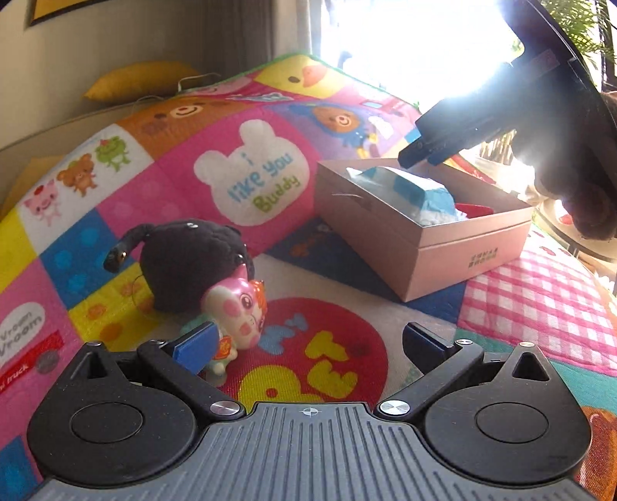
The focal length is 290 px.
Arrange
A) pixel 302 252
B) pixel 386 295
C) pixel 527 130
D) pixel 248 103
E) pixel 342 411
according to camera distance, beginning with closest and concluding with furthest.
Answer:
pixel 342 411
pixel 527 130
pixel 386 295
pixel 302 252
pixel 248 103

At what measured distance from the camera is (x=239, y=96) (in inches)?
21.65

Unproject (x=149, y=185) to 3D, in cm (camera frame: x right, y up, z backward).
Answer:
(-19.8, 8.5, -31.2)

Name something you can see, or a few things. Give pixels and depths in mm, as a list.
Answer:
- pink cat toy (242, 308): 169 mm
- mat (162, 185): 319 mm

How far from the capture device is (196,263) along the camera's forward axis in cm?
18.7

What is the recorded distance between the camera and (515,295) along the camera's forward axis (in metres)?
0.235

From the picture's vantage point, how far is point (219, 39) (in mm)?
812

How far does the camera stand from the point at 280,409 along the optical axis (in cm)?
6.1

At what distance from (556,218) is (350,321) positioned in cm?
92.6

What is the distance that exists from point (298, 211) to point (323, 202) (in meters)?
0.040

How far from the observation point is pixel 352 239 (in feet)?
0.977

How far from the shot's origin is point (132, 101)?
733 millimetres

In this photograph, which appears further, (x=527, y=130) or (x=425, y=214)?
(x=425, y=214)

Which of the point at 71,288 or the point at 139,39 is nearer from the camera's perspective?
the point at 71,288

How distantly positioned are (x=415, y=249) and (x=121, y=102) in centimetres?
100.7

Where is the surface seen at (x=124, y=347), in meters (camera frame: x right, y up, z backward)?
(-0.143, -0.072, -0.183)

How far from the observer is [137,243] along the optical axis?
0.624 ft

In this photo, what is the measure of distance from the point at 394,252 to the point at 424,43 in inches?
90.84
